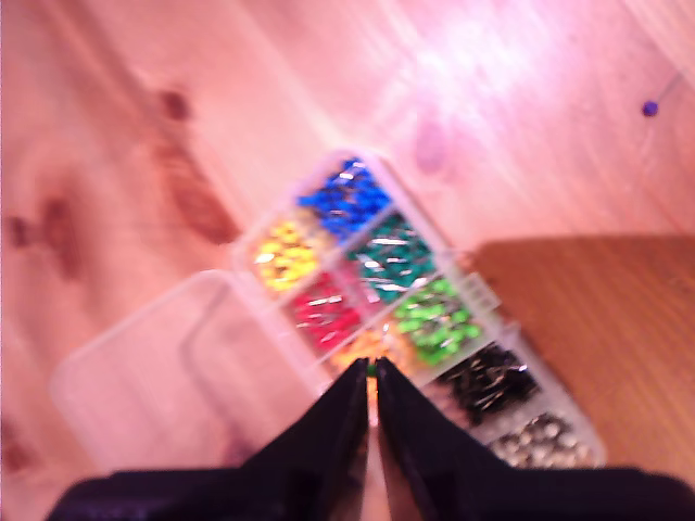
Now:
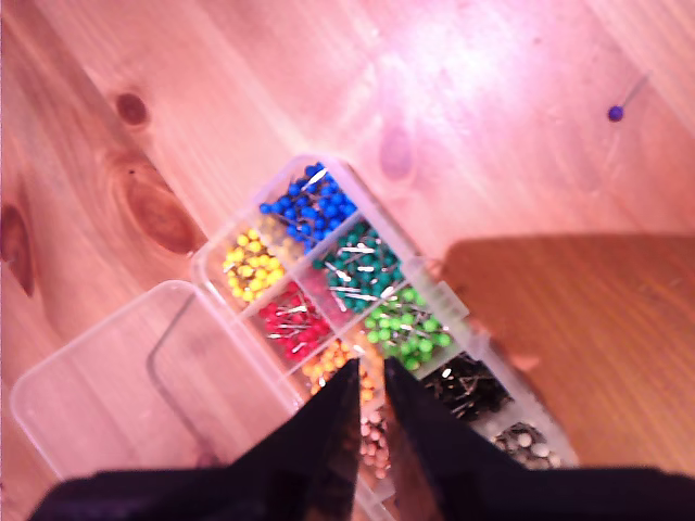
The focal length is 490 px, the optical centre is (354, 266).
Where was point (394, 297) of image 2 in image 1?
[425, 289]
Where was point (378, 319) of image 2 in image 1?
[408, 310]
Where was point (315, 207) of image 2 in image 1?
[349, 200]
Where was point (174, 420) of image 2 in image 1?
[206, 407]
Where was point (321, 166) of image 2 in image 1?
[356, 160]
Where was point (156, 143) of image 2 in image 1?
[198, 138]
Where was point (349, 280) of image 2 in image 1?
[380, 271]
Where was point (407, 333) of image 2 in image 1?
[437, 324]
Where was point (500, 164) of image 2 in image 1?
[532, 158]
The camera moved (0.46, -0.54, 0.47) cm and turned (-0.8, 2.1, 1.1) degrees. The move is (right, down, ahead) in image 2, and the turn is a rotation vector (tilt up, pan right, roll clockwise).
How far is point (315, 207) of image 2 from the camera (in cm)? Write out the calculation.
Match in image 1: (349, 200)
Lens distortion: small
Corrected for the turn = (349, 200) rotated by (0.8, -2.1, -1.1) degrees = (330, 193)
Parallax in x = 330 − 315 = 15 px
Pixels from centre = 330 − 354 = -24 px
Depth = (focal length × move right − pixels from centre × move ahead) / parallax = (490 × 0.46 − (-24) × 0.47) / 15 = (225.4 − (-11.28)) / 15 = 236.68 / 15 = 15.8 cm
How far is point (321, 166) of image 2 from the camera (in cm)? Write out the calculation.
Match in image 1: (356, 160)
Lens distortion: small
Corrected for the turn = (356, 160) rotated by (0.8, -2.1, -1.1) degrees = (336, 153)
Parallax in x = 336 − 321 = 15 px
Pixels from centre = 336 − 354 = -18 px
Depth = (focal length × move right − pixels from centre × move ahead) / parallax = (490 × 0.46 − (-18) × 0.47) / 15 = (225.4 − (-8.46)) / 15 = 233.86 / 15 = 15.6 cm
